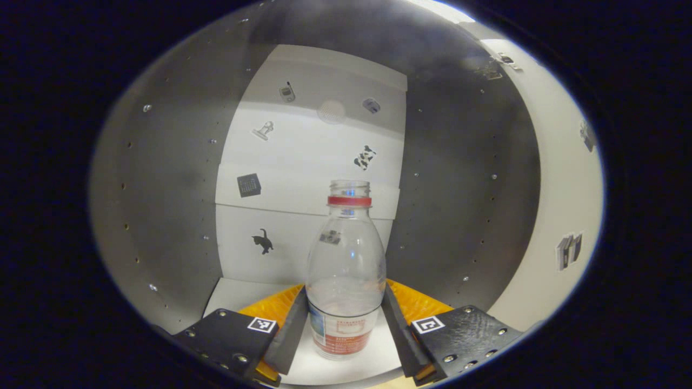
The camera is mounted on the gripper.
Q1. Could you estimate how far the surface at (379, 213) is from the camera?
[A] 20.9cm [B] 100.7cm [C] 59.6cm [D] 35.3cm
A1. [D] 35.3cm

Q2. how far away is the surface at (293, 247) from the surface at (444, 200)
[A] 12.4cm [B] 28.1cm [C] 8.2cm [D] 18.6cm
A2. [B] 28.1cm

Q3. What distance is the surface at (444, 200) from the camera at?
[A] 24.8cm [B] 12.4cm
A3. [A] 24.8cm

